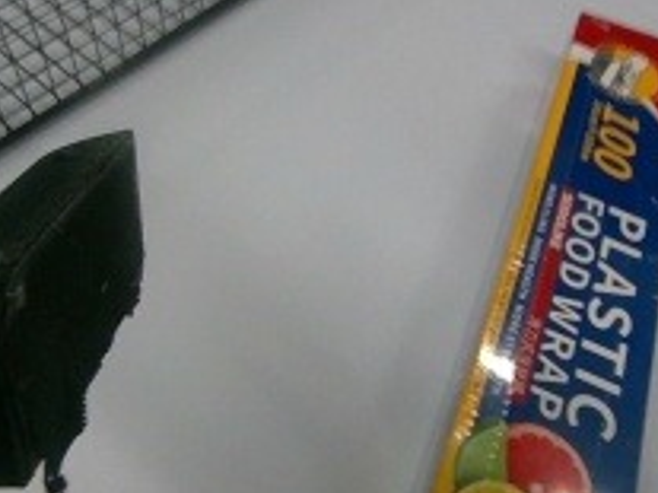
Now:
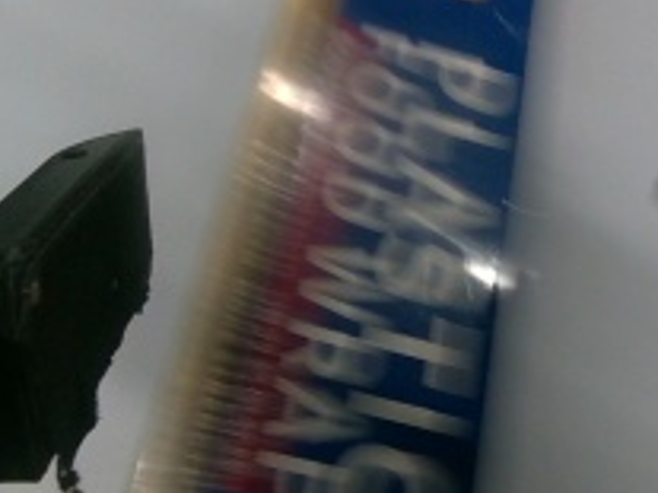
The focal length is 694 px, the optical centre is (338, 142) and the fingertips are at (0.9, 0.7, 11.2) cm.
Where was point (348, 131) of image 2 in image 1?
[571, 245]
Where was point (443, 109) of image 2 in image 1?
[623, 241]
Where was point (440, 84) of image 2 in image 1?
[621, 228]
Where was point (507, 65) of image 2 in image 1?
out of view
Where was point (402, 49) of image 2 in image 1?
[601, 207]
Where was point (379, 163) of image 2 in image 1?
[588, 262]
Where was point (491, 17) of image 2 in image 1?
[649, 199]
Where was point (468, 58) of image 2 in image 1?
[637, 218]
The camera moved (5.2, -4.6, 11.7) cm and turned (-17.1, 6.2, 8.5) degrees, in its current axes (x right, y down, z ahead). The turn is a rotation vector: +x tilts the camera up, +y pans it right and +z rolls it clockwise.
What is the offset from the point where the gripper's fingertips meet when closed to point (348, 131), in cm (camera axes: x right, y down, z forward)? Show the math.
Match in image 1: (571, 245)
Lens distortion: small
Without the rotation = (571, 245) rotated by (17.1, -6.2, -8.5) degrees = (488, 7)
Shift in x = 488 - 348 = 140 px
Pixels from centre = 488 - 338 = 150 px
Depth = (focal length * move right - pixels from centre * move ahead) / shift = (694 * 5.2 - 150 * 11.7) / 140 = (3608.8 - 1755) / 140 = 1853.8 / 140 = 13.2 cm
Right of the camera = (x - centre x) * depth / focal length = (348 - 338) * 13.2 / 694 = 0.2 cm
Down from the camera = (y - centre y) * depth / focal length = (131 - 142) * 13.2 / 694 = -0.2 cm
From the fingertips = (right, down, depth) - fingertips = (0.2, -0.2, 13.2) - (0.9, 0.7, 11.2) = (-0.7, -0.9, 2.0) cm
Is that point where the fingertips would close? no
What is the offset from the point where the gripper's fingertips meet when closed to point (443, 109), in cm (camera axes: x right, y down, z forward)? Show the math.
Match in image 1: (623, 241)
Lens distortion: small
Without the rotation = (623, 241) rotated by (17.1, -6.2, -8.5) degrees = (537, -4)
Shift in y = -4 - 109 = -113 px
Pixels from centre = -4 - 142 = -146 px
Depth = (focal length * move down - pixels from centre * move ahead) / shift = (694 * (-4.6) - (-146) * 11.7) / (-113) = (-3192.4 - (-1708.2)) / (-113) = -1484.2 / (-113) = 13.1 cm
Right of the camera = (x - centre x) * depth / focal length = (443 - 338) * 13.1 / 694 = 2.0 cm
Down from the camera = (y - centre y) * depth / focal length = (109 - 142) * 13.1 / 694 = -0.6 cm
From the fingertips = (right, down, depth) - fingertips = (2.0, -0.6, 13.1) - (0.9, 0.7, 11.2) = (1.1, -1.3, 1.9) cm
Is that point where the fingertips would close? no
